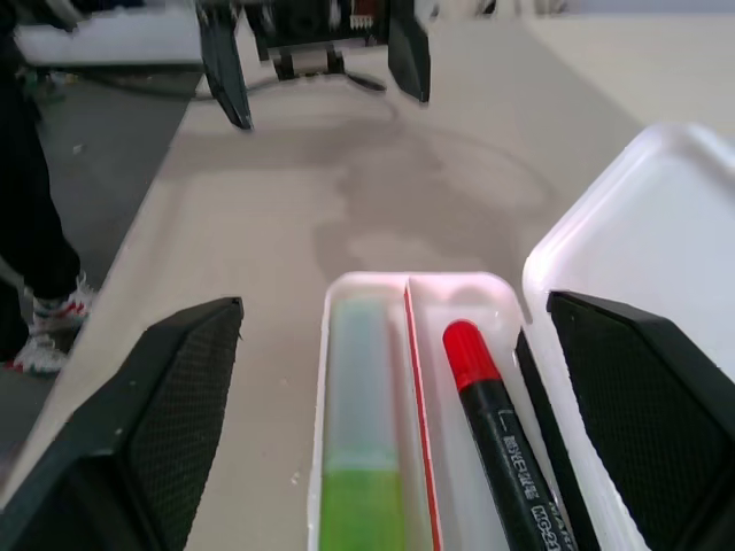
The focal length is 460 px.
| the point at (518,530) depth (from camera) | 0.148 m |
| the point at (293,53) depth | 0.244 m |
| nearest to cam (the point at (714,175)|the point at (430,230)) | the point at (714,175) |
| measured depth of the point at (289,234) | 0.285 m |
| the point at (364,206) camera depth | 0.307 m |
